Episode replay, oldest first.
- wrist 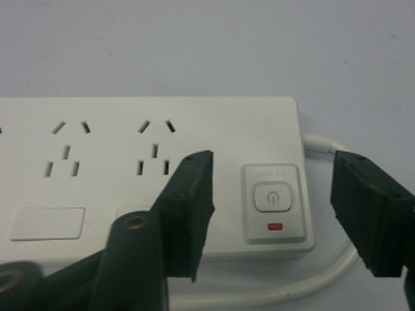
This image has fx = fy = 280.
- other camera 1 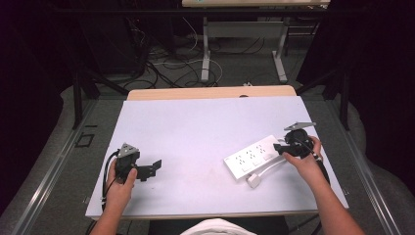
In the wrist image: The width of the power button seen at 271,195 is 18 millimetres.
